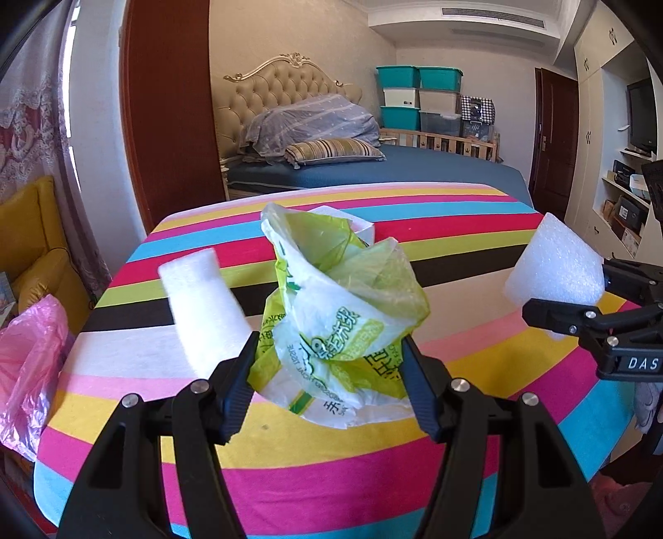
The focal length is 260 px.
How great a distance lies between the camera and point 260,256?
0.969 feet

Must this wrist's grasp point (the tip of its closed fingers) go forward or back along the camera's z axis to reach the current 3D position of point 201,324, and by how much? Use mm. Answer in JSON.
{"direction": "forward", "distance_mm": 29}

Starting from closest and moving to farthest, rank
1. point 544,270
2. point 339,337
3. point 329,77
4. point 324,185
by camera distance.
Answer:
1. point 339,337
2. point 544,270
3. point 324,185
4. point 329,77

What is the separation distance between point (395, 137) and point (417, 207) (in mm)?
3382

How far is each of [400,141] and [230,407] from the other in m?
3.777

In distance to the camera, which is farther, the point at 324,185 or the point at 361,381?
the point at 324,185

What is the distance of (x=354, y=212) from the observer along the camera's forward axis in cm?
39.4

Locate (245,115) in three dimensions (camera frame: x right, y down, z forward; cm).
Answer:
(-67.4, -123.4, 165.6)

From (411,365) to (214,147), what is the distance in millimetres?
775

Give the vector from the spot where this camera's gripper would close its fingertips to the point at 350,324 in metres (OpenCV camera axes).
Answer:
(0.006, -0.018, -0.050)

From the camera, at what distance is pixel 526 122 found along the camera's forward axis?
92.33 inches

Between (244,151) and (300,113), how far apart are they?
0.493 metres

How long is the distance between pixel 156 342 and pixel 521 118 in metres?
4.253

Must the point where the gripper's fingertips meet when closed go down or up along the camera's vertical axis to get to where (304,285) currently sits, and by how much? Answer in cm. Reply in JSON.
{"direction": "up", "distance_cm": 3.1}

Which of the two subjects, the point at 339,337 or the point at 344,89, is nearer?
the point at 339,337

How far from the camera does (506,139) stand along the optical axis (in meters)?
2.715

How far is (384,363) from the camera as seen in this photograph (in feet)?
0.308

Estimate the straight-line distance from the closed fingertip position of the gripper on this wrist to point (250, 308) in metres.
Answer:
0.116

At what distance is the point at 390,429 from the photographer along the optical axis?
12.8 cm

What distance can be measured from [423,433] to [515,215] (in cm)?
45.3

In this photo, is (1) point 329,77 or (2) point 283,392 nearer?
(2) point 283,392

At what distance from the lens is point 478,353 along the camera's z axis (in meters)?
0.165

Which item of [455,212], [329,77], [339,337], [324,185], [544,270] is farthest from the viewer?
[329,77]

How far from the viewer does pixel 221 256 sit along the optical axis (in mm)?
303

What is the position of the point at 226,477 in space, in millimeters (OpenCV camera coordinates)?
(-60, 117, 101)

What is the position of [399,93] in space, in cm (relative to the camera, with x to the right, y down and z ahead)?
(93.3, -244.9, 277.6)

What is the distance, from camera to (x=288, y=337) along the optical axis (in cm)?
9.2
